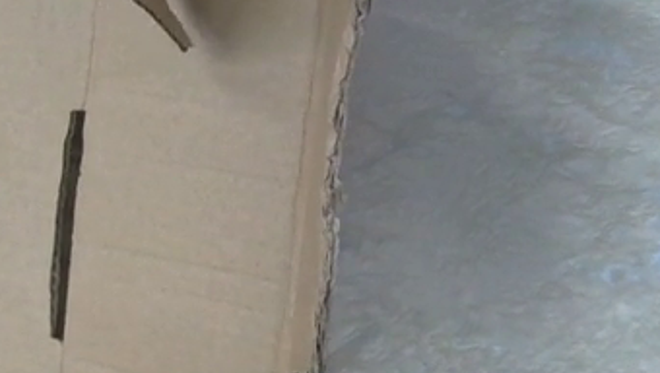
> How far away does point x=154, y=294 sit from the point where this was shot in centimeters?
about 22.1 cm
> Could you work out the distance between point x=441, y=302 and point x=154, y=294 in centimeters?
about 8.0 cm
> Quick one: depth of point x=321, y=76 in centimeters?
about 21.3 cm
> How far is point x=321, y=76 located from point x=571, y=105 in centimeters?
about 7.3 cm
